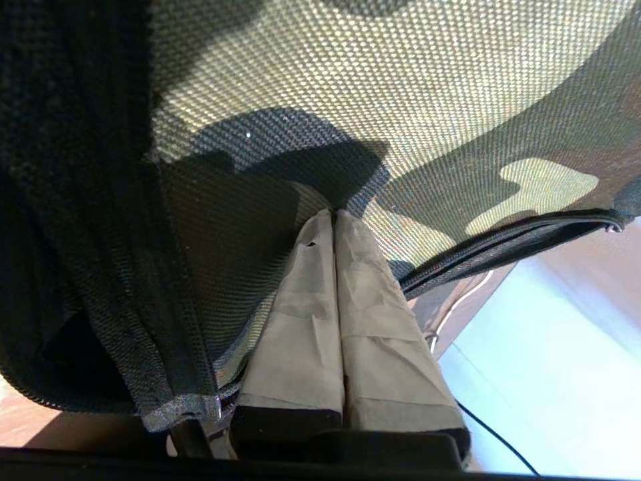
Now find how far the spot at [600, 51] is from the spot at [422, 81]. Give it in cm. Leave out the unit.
7.0

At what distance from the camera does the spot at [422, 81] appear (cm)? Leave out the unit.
11.9

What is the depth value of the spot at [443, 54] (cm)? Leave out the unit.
11.5

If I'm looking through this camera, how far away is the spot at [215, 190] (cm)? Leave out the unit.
10.4

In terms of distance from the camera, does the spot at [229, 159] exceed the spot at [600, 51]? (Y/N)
N

